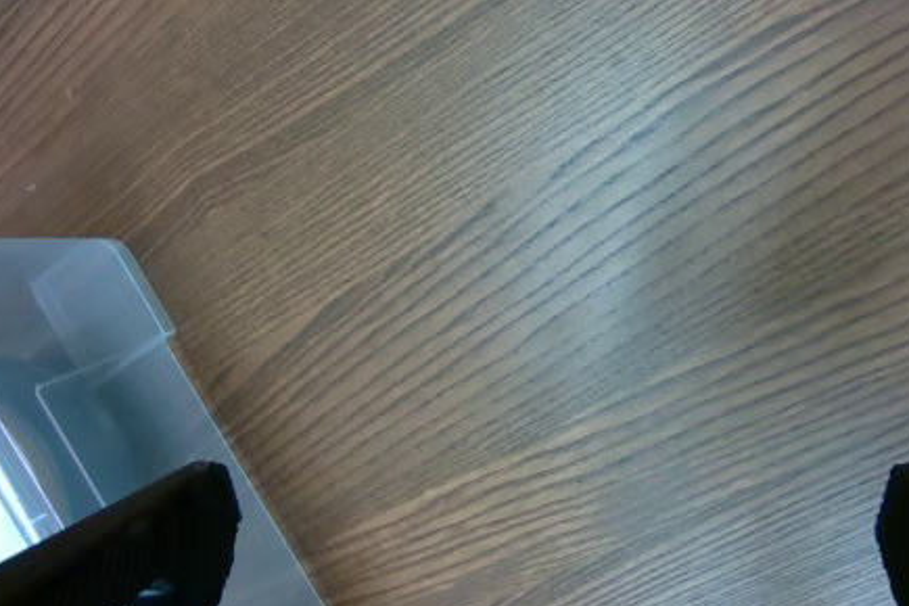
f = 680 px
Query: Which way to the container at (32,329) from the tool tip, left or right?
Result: Left
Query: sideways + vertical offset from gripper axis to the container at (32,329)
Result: 27.7cm left / 11.4cm down
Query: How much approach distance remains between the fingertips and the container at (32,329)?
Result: 23.6cm
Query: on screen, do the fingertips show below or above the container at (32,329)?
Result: Below
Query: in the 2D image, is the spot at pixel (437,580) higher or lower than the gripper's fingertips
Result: Lower
